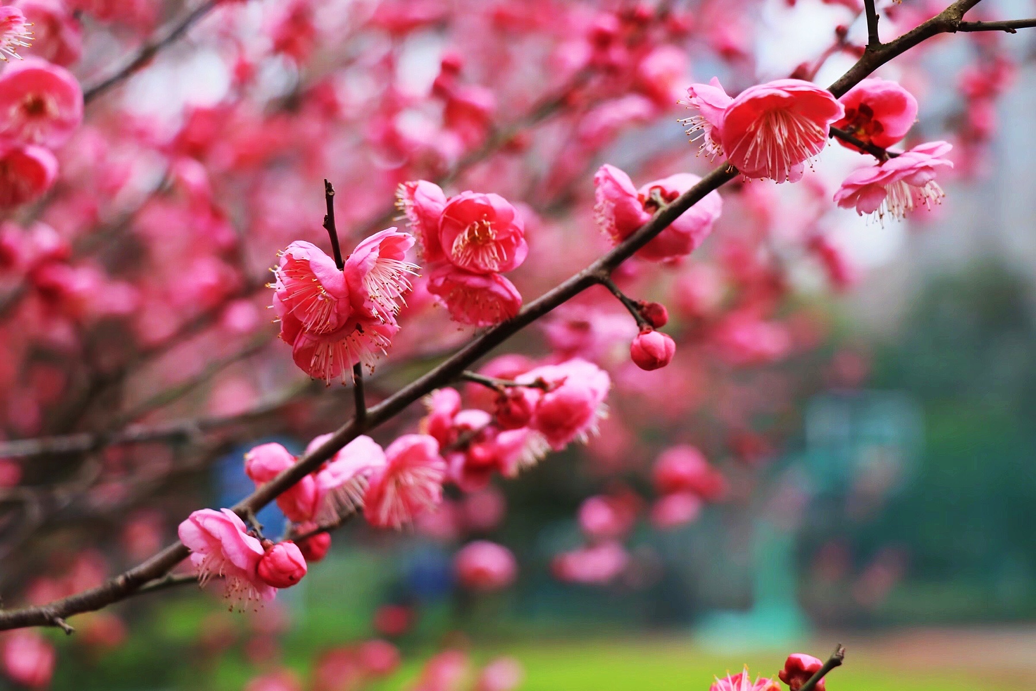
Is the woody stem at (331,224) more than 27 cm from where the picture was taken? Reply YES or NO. NO.
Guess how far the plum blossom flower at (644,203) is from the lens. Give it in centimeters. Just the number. 25.3
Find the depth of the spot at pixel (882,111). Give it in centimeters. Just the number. 24.1
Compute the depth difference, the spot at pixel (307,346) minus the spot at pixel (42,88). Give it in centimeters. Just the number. -10.7
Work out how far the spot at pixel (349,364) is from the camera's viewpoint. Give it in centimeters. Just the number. 22.7
